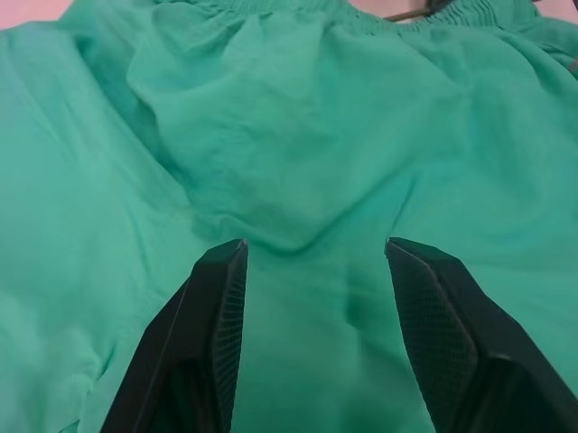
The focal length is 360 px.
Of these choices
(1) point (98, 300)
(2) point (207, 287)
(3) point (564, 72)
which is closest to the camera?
(2) point (207, 287)

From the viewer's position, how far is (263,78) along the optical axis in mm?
164

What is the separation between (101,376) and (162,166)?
0.09 m

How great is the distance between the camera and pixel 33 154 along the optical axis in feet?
0.55

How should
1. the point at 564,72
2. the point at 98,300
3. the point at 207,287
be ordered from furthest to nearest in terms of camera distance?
the point at 564,72, the point at 98,300, the point at 207,287

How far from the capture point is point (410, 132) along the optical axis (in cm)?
15.8

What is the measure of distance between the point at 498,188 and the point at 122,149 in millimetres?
169

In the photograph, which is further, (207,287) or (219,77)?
(219,77)

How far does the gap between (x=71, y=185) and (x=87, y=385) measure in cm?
8.7

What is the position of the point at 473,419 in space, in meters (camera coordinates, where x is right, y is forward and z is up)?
(0.033, 0.063, -0.036)

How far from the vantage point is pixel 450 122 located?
163 millimetres

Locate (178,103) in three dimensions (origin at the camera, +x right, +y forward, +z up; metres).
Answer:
(-0.050, 0.161, 0.052)

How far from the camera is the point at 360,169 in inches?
6.04

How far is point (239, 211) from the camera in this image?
0.497 ft

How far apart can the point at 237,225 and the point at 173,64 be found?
0.10 meters

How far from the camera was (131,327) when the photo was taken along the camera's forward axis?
0.13m

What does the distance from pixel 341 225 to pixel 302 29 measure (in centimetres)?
10.4

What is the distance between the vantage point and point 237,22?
0.20 m

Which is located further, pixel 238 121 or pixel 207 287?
pixel 238 121

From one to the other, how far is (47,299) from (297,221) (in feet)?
0.34

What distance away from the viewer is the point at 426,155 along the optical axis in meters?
0.16

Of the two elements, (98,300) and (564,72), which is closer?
(98,300)

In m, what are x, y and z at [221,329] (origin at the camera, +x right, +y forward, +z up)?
(-0.013, 0.069, -0.022)
